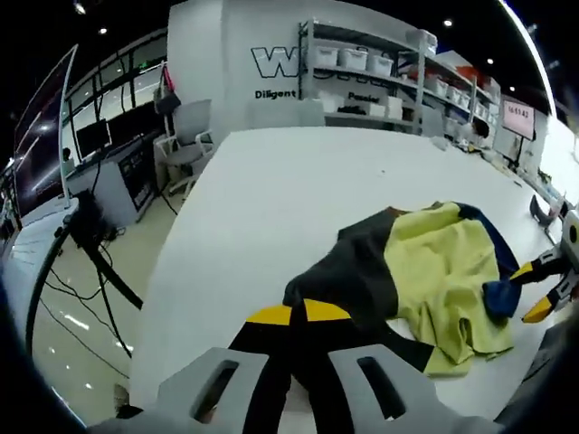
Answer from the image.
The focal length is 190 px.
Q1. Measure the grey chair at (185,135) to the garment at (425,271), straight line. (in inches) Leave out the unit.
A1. 89.6

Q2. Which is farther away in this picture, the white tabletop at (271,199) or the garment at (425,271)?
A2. white tabletop

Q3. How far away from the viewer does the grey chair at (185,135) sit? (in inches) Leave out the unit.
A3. 68.5

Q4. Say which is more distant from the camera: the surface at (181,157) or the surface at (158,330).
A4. surface at (181,157)

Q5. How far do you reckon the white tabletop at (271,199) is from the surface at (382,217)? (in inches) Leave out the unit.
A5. 7.9

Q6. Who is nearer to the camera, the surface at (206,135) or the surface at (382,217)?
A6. surface at (382,217)

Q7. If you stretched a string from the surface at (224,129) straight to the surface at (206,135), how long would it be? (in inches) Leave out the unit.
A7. 23.2

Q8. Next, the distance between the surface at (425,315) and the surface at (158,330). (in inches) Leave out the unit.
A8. 11.8

